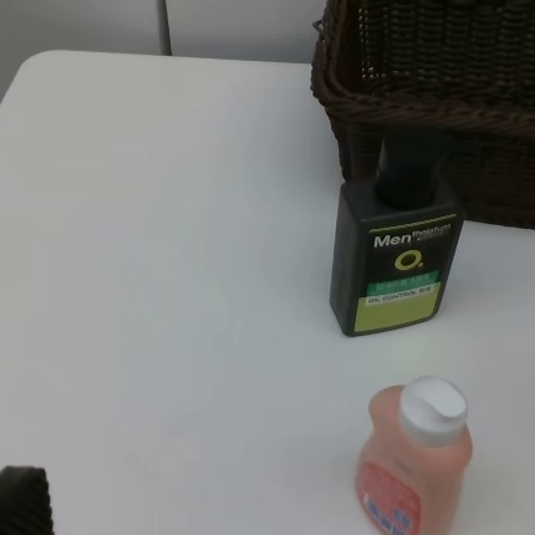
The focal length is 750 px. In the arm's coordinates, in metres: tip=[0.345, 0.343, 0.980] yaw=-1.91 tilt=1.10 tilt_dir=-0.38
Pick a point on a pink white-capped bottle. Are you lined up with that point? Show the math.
Pink white-capped bottle: at (414, 473)
Going straight down, the gripper lands: below the image
Gap right in the image ≈ 0.083 m
Gap up in the image ≈ 0.123 m
Image right, in the arm's axes = (cos(yaw), sin(yaw)) = (cos(-1.91), sin(-1.91)) = (-0.333, -0.943)
Image up, in the arm's axes = (-sin(yaw), cos(yaw)) = (0.943, -0.333)
Move = gap right × image right + gap up × image up = 0.083 × (-0.333, -0.943) + 0.123 × (0.943, -0.333) = (0.088, -0.119) m
New position = tip + move = (0.345, 0.343) + (0.088, -0.119) = (0.433, 0.224) m
Distance to move = √(0.088² + (-0.119)²) = 0.148 m
Lined up (within 0.02 m)? 0.148 ≥ 0.02, so no
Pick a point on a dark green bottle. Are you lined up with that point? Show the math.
Dark green bottle: at (396, 255)
Going straight down, the gripper lands: below the image
Gap right in the image ≈ 0.089 m
Gap up in the image ≈ 0.270 m
Image right, in the arm's axes = (cos(yaw), sin(yaw)) = (cos(-1.91), sin(-1.91)) = (-0.333, -0.943)
Image up, in the arm's axes = (-sin(yaw), cos(yaw)) = (0.943, -0.333)
Move = gap right × image right + gap up × image up = 0.089 × (-0.333, -0.943) + 0.270 × (0.943, -0.333) = (0.225, -0.174) m
New position = tip + move = (0.345, 0.343) + (0.225, -0.174) = (0.570, 0.169) m
Distance to move = √(0.225² + (-0.174)²) = 0.284 m
Lined up (within 0.02 m)? 0.284 ≥ 0.02, so no
